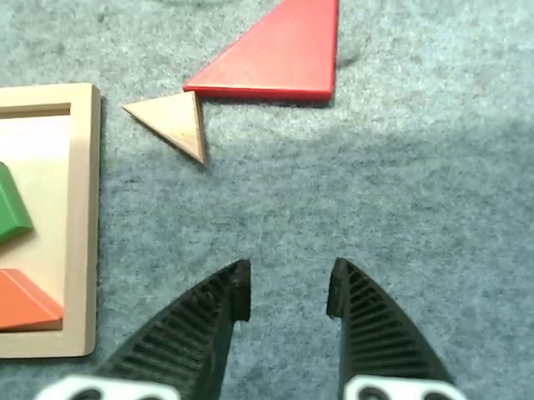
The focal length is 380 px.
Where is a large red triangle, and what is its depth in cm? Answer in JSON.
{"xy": [282, 60], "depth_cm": 17.1}
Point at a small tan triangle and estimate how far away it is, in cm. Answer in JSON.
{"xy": [171, 116], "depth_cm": 16.8}
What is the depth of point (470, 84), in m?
0.174
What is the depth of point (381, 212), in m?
0.167
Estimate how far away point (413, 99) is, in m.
0.174
